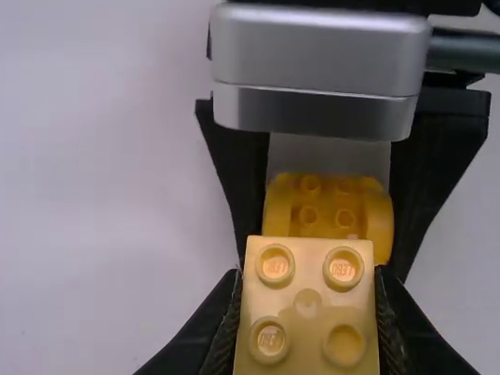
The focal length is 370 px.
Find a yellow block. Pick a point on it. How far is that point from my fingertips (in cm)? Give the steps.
Where the fingertips would meet: at (297, 291), depth ≈ 9.5 cm
Yellow block: at (304, 205), depth ≈ 14.1 cm
Ahead = object depth - fingertip depth = 14.1 - 9.5 = 4.6 cm
Right of the fingertips ≈ 0.3 cm
Down from the fingertips ≈ -1.7 cm
Distance = sqrt(ahead^2 + right^2 + down^2) = sqrt(4.6^2 + 0.3^2 + (-1.7)^2) = 4.9 cm
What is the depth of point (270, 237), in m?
0.09
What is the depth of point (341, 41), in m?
0.10
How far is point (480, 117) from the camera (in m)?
0.12
